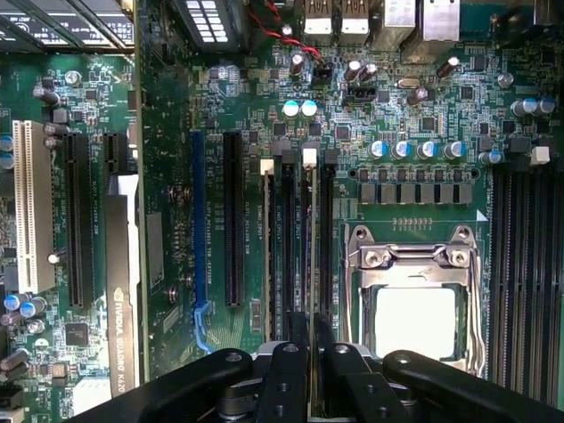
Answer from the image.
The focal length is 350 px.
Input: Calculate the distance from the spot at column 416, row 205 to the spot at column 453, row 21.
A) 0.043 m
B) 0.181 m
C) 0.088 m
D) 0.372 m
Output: C)
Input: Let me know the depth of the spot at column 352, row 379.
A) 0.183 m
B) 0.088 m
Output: B)
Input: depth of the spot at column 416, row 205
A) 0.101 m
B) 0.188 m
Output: B)
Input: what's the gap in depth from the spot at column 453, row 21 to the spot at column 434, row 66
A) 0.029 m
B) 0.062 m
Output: A)
